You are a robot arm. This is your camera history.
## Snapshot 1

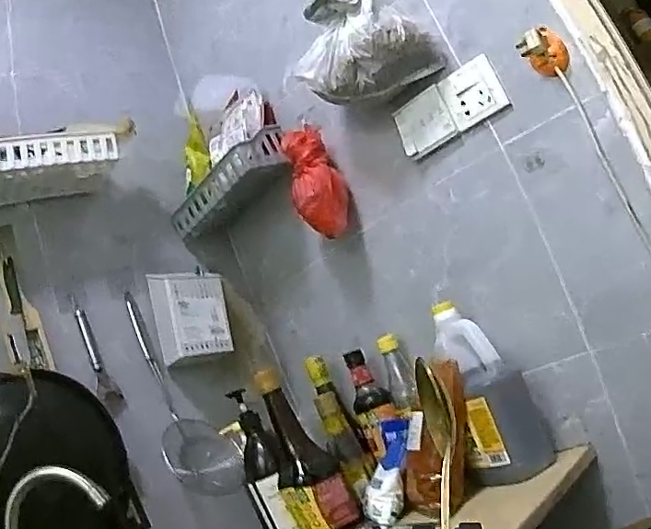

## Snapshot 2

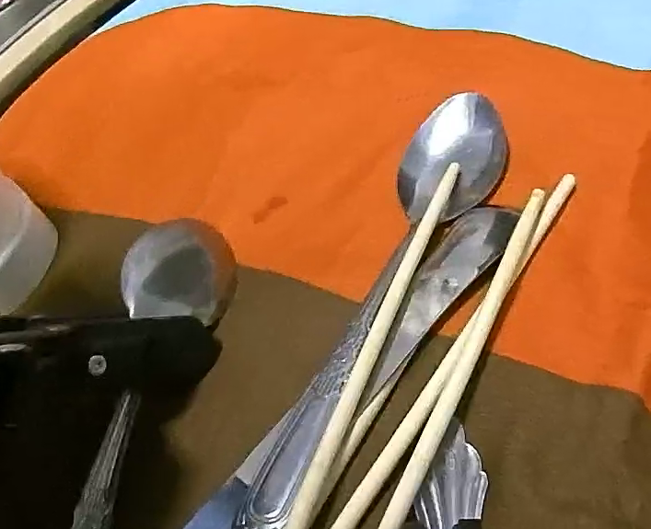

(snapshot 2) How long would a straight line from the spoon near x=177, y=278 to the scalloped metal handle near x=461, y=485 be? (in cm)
around 10.4 cm

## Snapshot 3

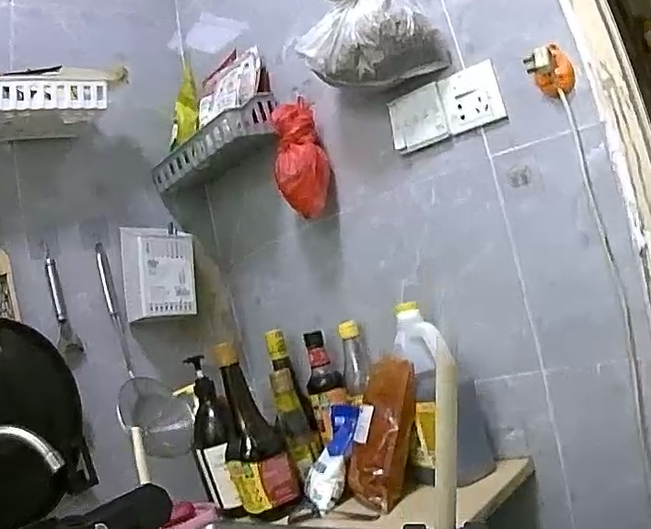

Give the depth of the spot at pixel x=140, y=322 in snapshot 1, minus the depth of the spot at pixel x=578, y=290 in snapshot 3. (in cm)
27.7 cm

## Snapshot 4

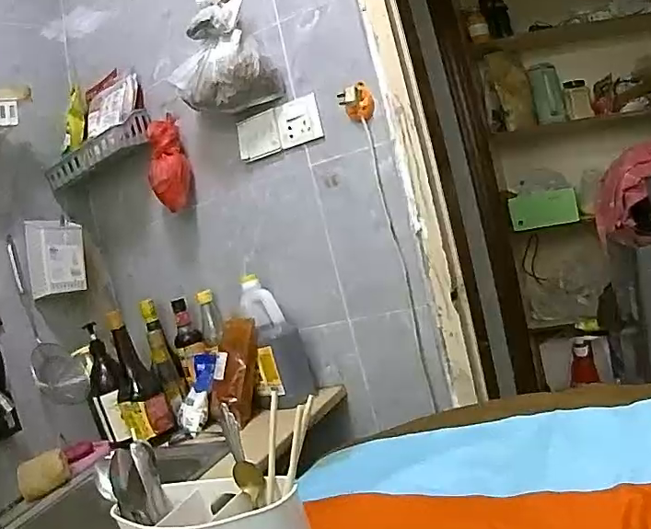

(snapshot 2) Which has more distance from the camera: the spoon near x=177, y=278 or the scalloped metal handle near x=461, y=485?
the spoon

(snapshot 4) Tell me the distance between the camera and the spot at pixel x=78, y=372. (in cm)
around 111.3 cm

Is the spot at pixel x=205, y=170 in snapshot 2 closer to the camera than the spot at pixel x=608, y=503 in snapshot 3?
yes

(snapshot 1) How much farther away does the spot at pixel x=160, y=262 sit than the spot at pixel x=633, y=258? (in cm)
around 40.0 cm

